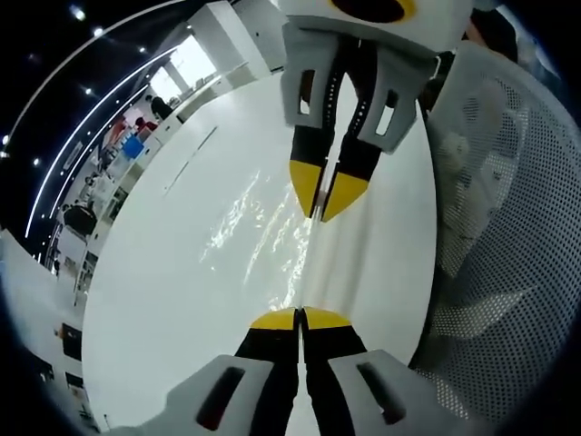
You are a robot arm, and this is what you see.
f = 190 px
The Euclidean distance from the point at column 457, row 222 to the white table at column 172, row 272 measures 0.400m.
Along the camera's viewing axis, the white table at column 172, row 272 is 0.269m out.
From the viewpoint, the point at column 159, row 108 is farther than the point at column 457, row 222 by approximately 2.409m.
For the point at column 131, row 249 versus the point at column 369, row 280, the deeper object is the point at column 131, row 249.
